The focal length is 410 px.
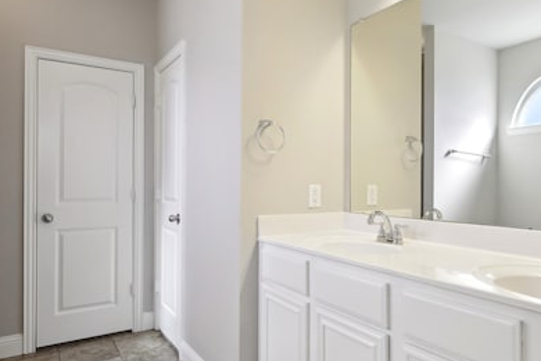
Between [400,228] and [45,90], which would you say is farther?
[45,90]

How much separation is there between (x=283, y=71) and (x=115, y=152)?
5.67 feet

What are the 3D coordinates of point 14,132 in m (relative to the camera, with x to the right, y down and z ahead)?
(-1.68, -0.32, 3.02)

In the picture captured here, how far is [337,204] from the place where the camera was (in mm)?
2233

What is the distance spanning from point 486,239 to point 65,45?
3063mm

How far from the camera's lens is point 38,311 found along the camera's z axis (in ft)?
9.99

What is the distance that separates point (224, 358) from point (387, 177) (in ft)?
4.16

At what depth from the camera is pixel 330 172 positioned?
7.28 ft

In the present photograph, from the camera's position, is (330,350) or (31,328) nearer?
(330,350)

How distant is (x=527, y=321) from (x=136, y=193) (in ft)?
9.70

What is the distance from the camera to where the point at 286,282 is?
5.82 ft

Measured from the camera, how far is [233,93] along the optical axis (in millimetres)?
2072

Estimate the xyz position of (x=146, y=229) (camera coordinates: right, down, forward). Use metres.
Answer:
(-0.95, 0.39, 3.38)

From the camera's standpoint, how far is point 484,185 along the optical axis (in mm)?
1579

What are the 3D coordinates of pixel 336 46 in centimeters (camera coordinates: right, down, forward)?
(38, -75, 226)

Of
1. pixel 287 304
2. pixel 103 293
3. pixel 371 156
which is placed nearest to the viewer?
pixel 287 304

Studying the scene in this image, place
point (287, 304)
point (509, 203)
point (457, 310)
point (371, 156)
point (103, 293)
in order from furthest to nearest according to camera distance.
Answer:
point (103, 293)
point (371, 156)
point (287, 304)
point (509, 203)
point (457, 310)

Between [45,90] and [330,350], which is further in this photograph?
[45,90]

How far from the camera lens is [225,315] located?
84.3 inches

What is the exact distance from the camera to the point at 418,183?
187 cm

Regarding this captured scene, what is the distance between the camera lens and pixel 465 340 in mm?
989

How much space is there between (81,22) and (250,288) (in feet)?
7.90

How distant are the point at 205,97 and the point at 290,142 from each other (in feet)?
2.03
